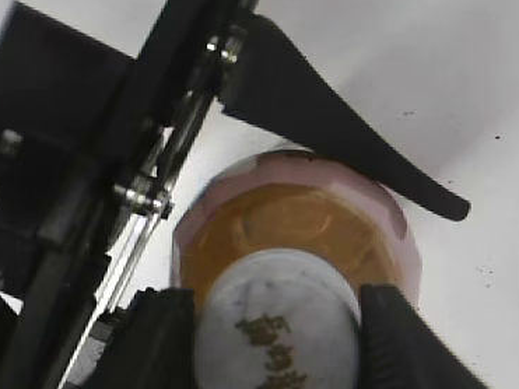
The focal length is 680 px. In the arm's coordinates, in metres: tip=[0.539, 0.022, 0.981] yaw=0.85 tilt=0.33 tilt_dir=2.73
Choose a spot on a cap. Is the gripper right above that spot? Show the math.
Cap: pixel (279, 344)
Going straight down, the gripper lands at: (279, 338)
Offset right in the image ~ 0.001 m
Offset up in the image ~ 0.003 m
Image right, in the arm's axes = (cos(yaw), sin(yaw)) = (cos(0.85), sin(0.85)) = (0.660, 0.751)
Image up, in the arm's axes = (-sin(yaw), cos(yaw)) = (-0.751, 0.660)
Move = offset right * image right + offset up * image up = 0.001 * (0.660, 0.751) + 0.003 * (-0.751, 0.660) = (-0.002, 0.003) m
New position = tip + move = (0.539, 0.022) + (-0.002, 0.003) = (0.537, 0.025) m
Length of the move = sqrt((-0.002)**2 + 0.003**2) = 0.004 m
Lined up (within 0.02 m)? 0.004 < 0.02, so yes
